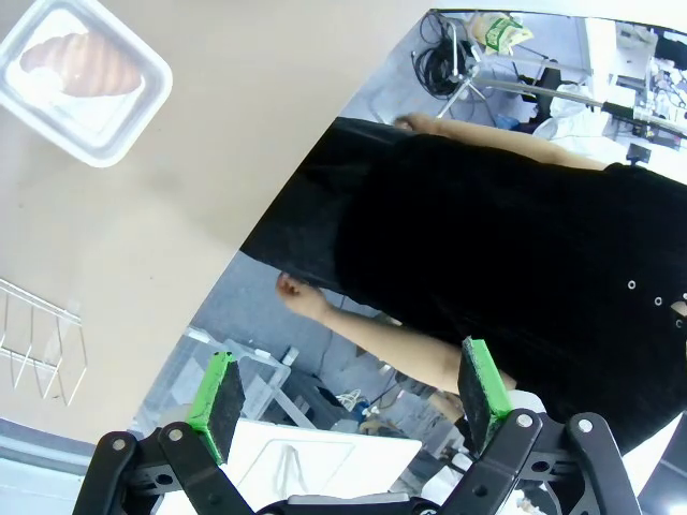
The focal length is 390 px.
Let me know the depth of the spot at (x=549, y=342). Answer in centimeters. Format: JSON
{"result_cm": 43}
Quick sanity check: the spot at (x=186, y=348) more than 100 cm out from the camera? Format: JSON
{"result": true}
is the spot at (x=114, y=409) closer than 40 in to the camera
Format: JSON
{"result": true}
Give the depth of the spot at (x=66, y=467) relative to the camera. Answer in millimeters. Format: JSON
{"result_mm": 1351}
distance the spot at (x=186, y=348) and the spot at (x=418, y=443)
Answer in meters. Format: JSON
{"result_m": 1.09}
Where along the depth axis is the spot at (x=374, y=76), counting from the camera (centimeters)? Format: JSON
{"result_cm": 170}
